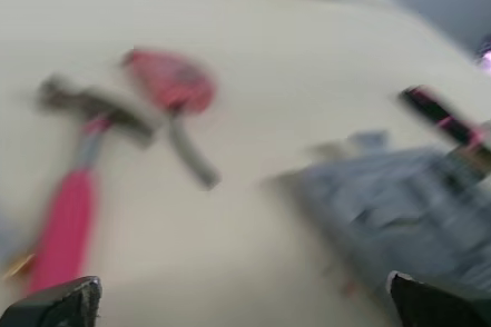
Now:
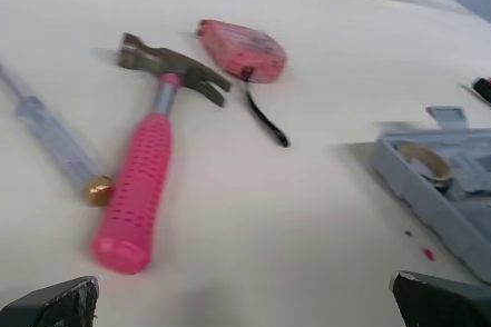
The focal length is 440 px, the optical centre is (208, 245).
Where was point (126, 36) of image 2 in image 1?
[48, 80]
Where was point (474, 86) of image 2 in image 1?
[402, 96]
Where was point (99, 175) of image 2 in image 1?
[19, 248]
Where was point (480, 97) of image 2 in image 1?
[407, 107]
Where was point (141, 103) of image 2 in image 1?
[65, 155]
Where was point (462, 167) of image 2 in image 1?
[382, 193]
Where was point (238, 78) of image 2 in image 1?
[165, 113]
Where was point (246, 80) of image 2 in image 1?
[173, 115]
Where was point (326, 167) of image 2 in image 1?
[252, 206]
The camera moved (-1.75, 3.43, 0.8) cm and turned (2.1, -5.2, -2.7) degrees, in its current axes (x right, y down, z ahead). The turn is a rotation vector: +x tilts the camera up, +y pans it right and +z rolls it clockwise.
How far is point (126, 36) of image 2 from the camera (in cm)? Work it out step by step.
Match in image 1: (48, 80)
Lens distortion: small
Without the rotation = (48, 80) rotated by (-2.1, 5.2, 2.7) degrees = (101, 96)
Parallax in y = 96 - 36 = 60 px
Pixels from centre = 96 - 245 = -149 px
Depth = (focal length × move down - pixels from centre × move ahead) / parallax = (440 × 3.43 - (-149) × 0.8) / 60 = (1509.2 - (-119.2)) / 60 = 1628.4 / 60 = 27.1 cm
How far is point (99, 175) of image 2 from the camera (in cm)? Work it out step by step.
Match in image 1: (19, 248)
Lens distortion: small
Without the rotation = (19, 248) rotated by (-2.1, 5.2, 2.7) degrees = (64, 256)
Parallax in y = 256 - 175 = 81 px
Pixels from centre = 256 - 245 = 11 px
Depth = (focal length × move down - pixels from centre × move ahead) / parallax = (440 × 3.43 - 11 × 0.8) / 81 = (1509.2 - 8.8) / 81 = 1500.4 / 81 = 18.5 cm
